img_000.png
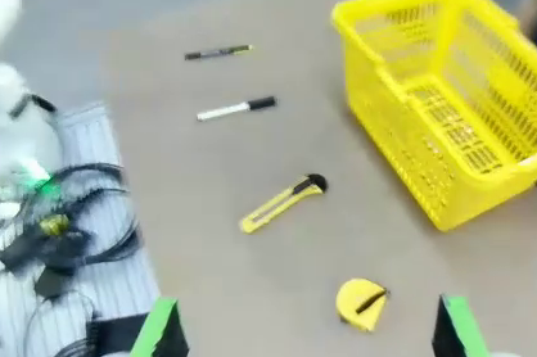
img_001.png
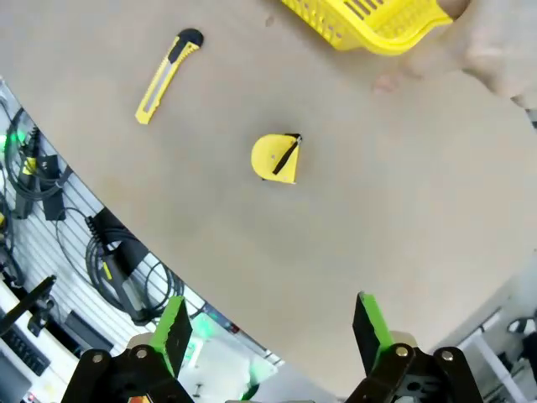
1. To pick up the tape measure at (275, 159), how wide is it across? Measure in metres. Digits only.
0.058
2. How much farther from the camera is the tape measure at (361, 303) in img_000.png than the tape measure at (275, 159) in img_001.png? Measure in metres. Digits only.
0.190
